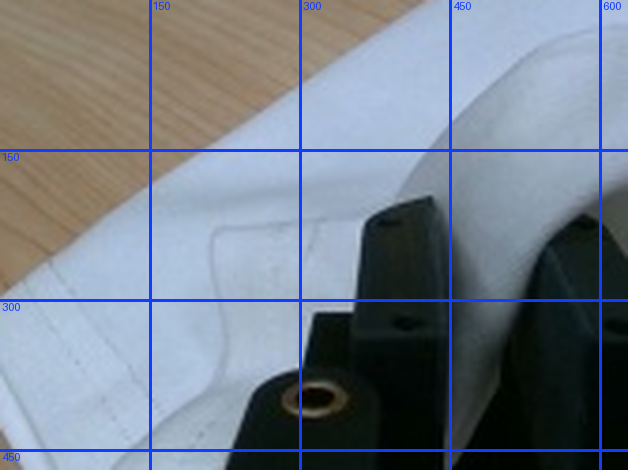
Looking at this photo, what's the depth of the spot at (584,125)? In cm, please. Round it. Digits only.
9

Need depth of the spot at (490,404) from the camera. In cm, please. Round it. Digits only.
9

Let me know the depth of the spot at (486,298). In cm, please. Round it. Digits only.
9

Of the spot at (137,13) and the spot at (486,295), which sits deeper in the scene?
spot at (137,13)

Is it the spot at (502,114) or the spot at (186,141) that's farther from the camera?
spot at (186,141)

